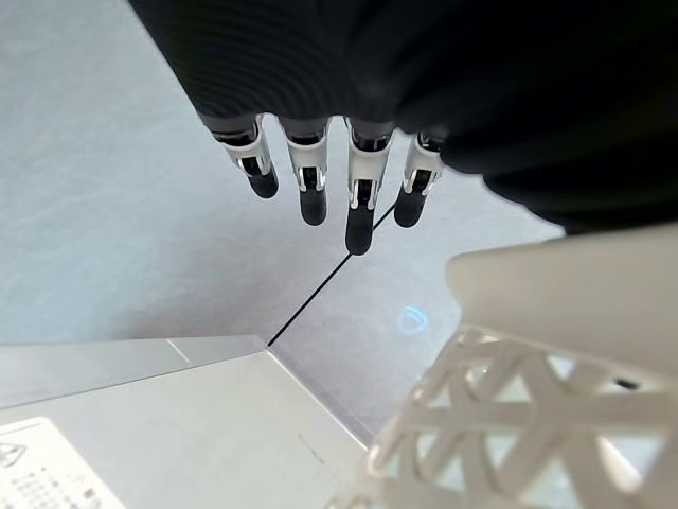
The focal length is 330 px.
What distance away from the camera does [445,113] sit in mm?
65

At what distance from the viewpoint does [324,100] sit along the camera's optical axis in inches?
2.69

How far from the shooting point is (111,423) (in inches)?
6.13

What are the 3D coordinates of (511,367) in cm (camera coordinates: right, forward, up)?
(3.4, 6.8, -1.9)

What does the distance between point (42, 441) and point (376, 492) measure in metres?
0.126

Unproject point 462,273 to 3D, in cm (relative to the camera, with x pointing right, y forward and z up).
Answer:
(2.8, 7.9, 0.0)

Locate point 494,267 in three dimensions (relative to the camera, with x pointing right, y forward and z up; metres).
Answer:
(0.031, 0.069, 0.001)

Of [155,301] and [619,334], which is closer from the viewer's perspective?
[619,334]

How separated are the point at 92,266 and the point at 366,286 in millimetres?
396

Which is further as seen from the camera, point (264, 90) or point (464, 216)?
point (464, 216)

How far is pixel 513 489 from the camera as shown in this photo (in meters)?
0.069

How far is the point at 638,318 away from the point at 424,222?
44.7cm

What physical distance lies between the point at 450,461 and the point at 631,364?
0.040m

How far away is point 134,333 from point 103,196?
22.0 cm

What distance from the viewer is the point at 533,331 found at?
6.5 cm

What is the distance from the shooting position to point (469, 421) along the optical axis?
6.8cm

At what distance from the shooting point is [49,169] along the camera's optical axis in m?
0.519

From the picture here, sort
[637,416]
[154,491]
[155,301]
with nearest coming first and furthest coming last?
[637,416], [154,491], [155,301]

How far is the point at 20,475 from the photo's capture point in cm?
10.9

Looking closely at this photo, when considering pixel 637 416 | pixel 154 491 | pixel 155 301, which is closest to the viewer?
pixel 637 416

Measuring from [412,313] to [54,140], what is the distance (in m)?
0.626

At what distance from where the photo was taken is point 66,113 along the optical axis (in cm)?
54.2

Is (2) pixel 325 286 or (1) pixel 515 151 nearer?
(1) pixel 515 151
